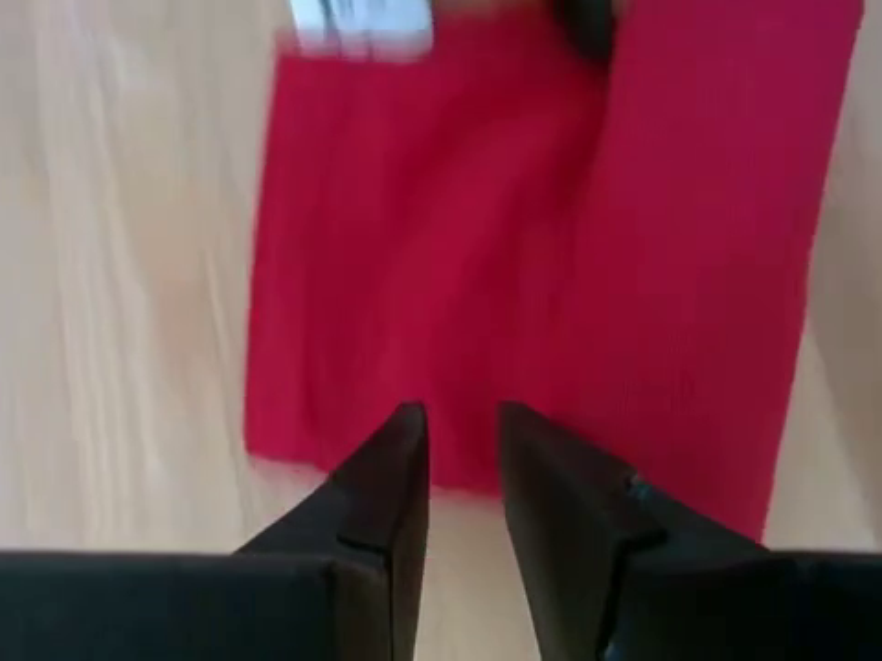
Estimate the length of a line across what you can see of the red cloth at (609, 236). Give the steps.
True size ≈ 12.2 cm
Endpoints: (263, 182), (805, 268)
Apparent size = √((805 − 263)² + (268 − 182)²) = 549 px
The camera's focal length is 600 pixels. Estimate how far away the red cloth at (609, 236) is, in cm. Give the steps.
Depth = focal length × true size / apparent size = 600 × 12.2 / 549 = 13.3 cm
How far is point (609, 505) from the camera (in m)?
0.067
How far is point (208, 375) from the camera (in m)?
0.172
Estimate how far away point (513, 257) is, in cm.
12.9
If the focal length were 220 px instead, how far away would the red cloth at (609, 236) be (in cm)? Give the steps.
Depth = focal length × true size / apparent size = 220 × 12.2 / 549 = 4.9 cm
